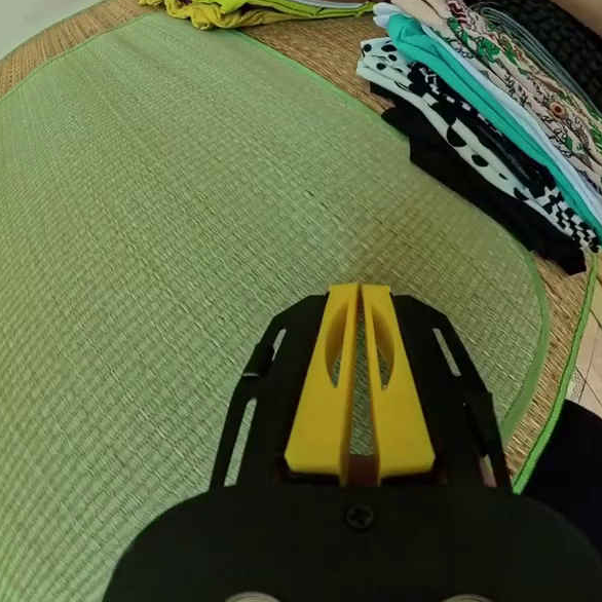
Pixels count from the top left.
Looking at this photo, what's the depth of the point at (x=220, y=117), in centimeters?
23.9 centimeters.
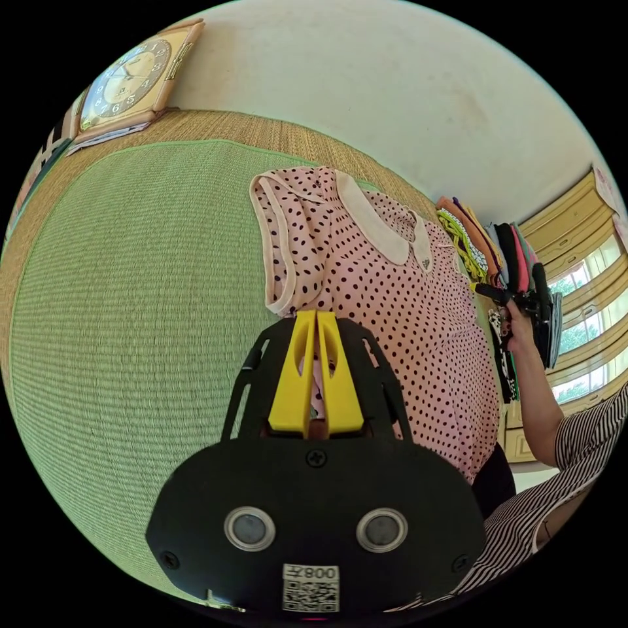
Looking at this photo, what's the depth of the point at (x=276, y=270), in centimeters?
19.9 centimeters.
